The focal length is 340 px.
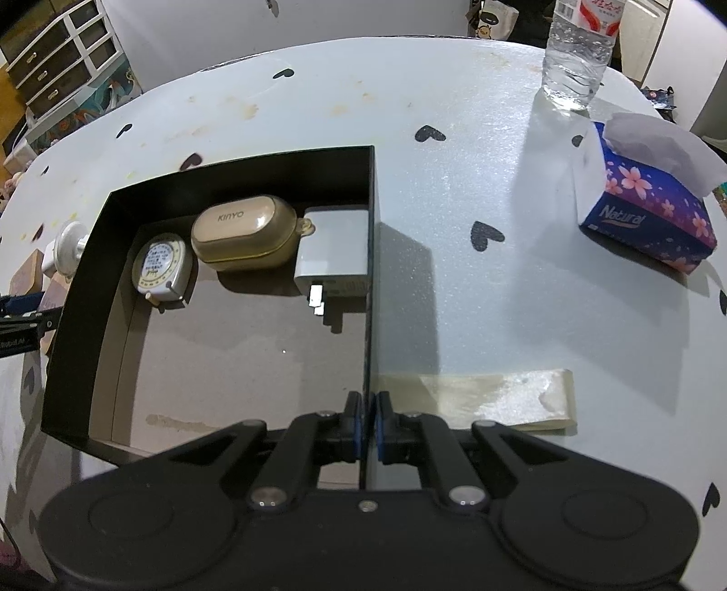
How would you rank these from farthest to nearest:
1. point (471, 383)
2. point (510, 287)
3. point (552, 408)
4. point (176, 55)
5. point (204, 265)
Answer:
point (176, 55)
point (204, 265)
point (510, 287)
point (471, 383)
point (552, 408)

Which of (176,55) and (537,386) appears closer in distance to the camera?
(537,386)

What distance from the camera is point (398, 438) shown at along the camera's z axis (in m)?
0.089

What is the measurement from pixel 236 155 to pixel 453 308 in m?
0.238

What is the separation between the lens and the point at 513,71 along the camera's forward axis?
0.997ft

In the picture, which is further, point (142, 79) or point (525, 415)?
point (142, 79)

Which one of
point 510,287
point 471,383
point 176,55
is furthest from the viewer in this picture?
point 176,55

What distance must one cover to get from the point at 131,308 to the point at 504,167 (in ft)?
1.032

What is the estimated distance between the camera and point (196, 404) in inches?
7.32

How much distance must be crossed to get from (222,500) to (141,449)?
0.186 meters

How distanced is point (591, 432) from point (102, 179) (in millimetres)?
543

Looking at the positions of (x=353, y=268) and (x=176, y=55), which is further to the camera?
(x=176, y=55)

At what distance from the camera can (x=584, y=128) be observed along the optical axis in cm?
26.0

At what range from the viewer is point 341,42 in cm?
35.3

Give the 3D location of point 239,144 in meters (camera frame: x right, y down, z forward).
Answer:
(-0.127, -0.165, 0.278)

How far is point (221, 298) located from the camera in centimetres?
21.1

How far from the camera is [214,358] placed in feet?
0.645

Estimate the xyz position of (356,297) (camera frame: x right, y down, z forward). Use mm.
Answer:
(-9, -11, 203)

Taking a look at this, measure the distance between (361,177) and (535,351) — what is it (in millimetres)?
144

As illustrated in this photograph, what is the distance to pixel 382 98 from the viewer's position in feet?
0.940

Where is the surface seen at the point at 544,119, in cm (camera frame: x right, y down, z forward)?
(17.4, -19.7, 26.5)

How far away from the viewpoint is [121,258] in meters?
0.199

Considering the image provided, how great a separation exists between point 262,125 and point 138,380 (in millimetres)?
258
